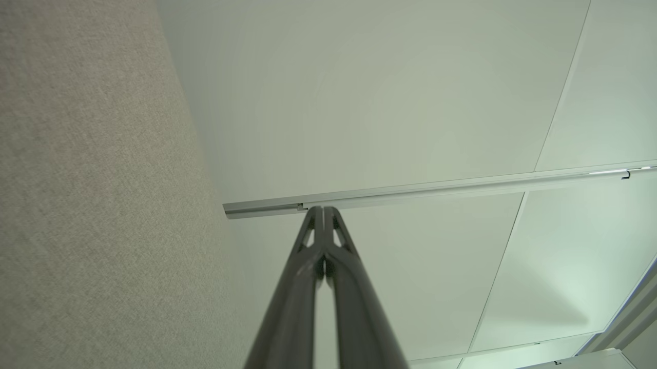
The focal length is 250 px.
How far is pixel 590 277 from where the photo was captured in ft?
3.70

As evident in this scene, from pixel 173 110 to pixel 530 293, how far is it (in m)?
1.54

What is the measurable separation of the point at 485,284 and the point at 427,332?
1.232 ft

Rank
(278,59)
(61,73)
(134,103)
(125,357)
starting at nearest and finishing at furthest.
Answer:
(61,73) → (125,357) → (134,103) → (278,59)

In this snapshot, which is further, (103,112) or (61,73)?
(103,112)

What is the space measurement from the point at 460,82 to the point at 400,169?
28.4cm

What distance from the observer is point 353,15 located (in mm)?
575

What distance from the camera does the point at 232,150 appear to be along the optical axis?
0.70 meters

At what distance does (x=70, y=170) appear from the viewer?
163 mm

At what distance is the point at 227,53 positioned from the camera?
0.59 metres

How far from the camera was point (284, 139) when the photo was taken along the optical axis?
27.59 inches

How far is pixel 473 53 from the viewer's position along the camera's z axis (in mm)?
625

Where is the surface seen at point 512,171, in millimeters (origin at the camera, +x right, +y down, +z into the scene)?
(607, -74, 804)

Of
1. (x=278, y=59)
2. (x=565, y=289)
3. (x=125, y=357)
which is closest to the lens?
(x=125, y=357)

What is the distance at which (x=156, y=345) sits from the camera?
0.22m

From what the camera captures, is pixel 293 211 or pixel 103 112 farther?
pixel 293 211

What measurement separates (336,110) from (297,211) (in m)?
0.35

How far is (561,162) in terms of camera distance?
79.9 cm

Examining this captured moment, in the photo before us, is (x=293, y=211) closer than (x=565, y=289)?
Yes

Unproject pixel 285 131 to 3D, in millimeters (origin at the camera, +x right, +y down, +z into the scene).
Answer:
(-115, -174, 692)

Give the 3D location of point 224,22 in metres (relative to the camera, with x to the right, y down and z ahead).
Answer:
(-0.232, -0.391, 0.557)

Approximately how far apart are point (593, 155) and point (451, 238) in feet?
1.75

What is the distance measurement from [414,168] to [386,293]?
0.57 m
